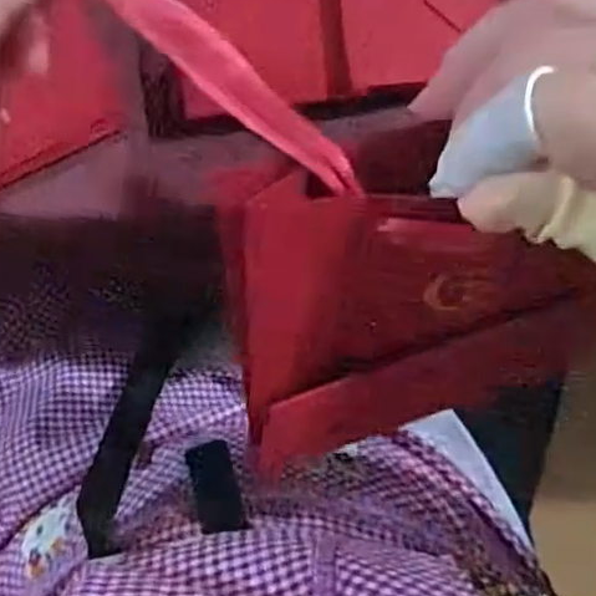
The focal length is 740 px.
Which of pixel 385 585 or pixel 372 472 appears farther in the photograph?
pixel 372 472

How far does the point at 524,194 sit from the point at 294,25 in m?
0.173

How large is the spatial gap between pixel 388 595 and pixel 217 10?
0.819ft

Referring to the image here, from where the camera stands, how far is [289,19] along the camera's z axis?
0.326m

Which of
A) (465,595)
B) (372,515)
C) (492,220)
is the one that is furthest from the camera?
(372,515)

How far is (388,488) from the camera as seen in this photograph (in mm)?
435

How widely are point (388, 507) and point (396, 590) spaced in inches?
5.68

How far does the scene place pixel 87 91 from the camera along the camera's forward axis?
329 millimetres

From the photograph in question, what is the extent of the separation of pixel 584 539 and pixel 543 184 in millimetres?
921

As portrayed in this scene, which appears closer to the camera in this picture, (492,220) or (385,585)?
(492,220)

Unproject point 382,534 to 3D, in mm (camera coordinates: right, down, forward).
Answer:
(42, 123, 397)

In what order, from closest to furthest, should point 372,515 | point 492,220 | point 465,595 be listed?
point 492,220 < point 465,595 < point 372,515

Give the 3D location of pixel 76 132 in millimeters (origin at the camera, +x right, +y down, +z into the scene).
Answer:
(-103, -77, 333)

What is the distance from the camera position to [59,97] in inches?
12.76

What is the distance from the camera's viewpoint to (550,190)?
190 mm

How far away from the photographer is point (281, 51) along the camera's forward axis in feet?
1.069

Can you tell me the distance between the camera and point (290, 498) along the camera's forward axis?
401 mm

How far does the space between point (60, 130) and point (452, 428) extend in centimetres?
32.1

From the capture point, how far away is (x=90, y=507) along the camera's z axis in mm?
427

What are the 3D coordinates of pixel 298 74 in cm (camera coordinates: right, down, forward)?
(-0.1, -9.7, 32.5)

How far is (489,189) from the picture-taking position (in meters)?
0.194

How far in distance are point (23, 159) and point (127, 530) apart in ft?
0.686
